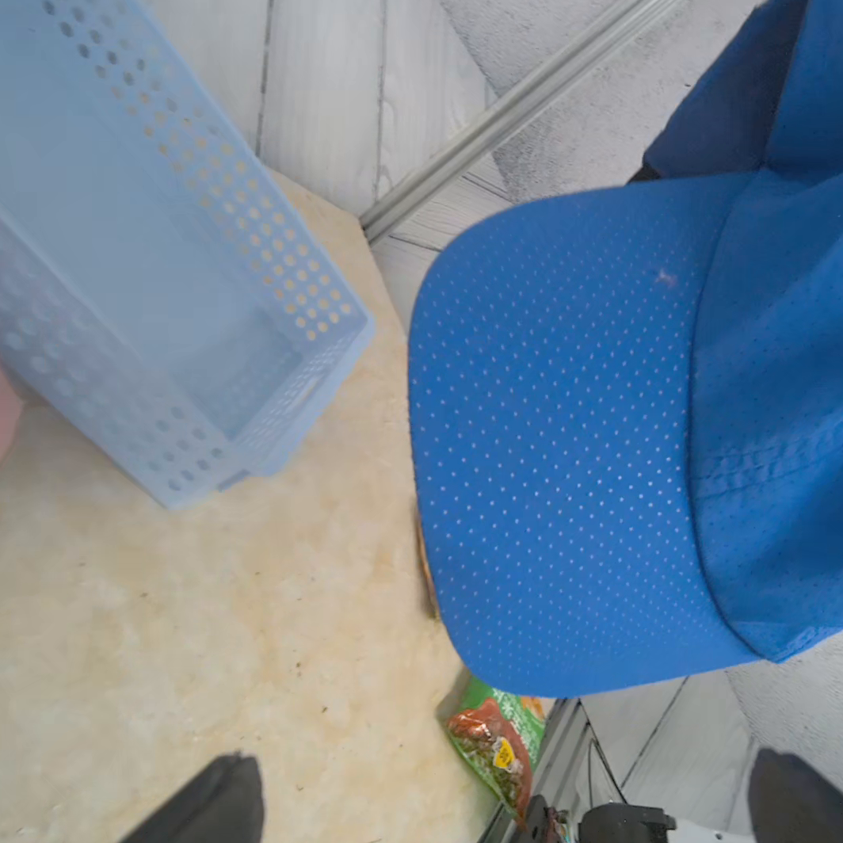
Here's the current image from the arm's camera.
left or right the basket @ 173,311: left
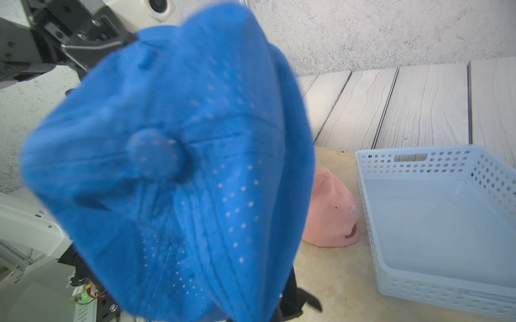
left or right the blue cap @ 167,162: left
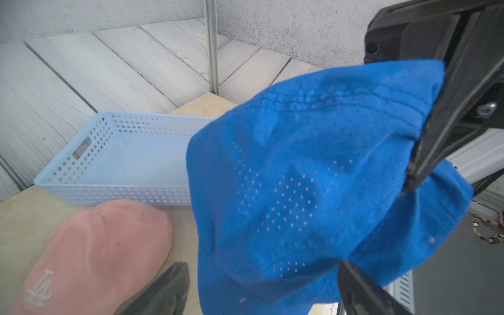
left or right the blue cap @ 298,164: right
